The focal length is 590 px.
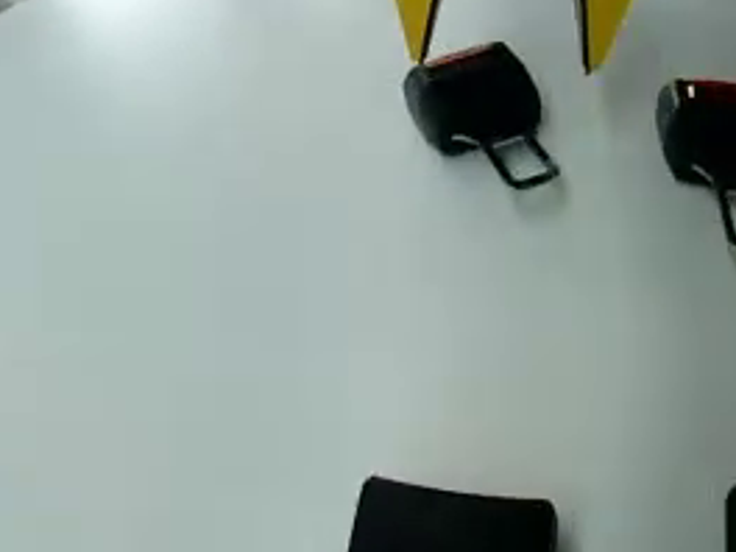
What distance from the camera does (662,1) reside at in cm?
29.0

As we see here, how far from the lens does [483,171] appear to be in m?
0.236

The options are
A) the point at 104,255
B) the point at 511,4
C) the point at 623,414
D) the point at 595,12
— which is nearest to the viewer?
the point at 623,414

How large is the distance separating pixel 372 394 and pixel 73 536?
12.7 centimetres

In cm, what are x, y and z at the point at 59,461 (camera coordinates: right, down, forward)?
(-12.7, 7.0, 20.7)

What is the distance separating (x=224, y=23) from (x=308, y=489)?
13.05 inches

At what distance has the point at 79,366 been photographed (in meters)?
0.231

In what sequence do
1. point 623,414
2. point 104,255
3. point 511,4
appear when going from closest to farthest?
point 623,414, point 104,255, point 511,4

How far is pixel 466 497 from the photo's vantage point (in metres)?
0.136

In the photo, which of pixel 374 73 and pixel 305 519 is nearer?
pixel 305 519

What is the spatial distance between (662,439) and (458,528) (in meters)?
0.073

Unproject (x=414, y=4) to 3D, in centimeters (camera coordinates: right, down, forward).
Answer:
(1.4, -10.4, 20.9)

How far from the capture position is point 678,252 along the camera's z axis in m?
0.192

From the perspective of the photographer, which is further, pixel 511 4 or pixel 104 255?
pixel 511 4

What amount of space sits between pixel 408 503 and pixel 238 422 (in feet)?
0.265

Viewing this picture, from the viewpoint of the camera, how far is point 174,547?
175mm

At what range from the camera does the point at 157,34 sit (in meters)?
0.410

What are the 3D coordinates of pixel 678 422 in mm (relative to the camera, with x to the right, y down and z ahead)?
(94, 44, 158)

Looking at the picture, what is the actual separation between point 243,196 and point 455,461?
15.4 centimetres

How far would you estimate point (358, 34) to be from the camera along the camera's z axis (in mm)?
325

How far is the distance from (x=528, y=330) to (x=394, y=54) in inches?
7.20

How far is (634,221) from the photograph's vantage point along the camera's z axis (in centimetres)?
20.4

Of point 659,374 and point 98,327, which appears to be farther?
point 98,327
